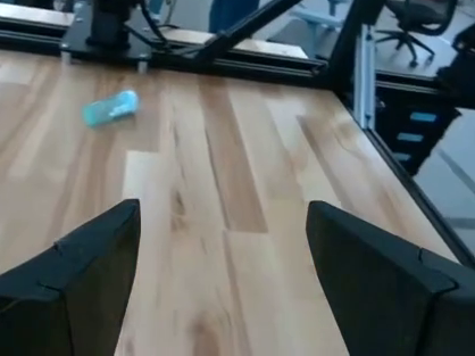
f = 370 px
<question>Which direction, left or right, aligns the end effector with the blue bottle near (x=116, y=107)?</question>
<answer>left</answer>
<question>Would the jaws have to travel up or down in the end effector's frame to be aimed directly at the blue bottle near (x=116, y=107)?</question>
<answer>down</answer>
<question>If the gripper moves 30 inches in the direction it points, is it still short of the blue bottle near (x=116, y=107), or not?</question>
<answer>no</answer>
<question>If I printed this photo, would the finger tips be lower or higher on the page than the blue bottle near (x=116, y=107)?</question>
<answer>lower</answer>
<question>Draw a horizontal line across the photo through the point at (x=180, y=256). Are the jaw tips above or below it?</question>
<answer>above</answer>
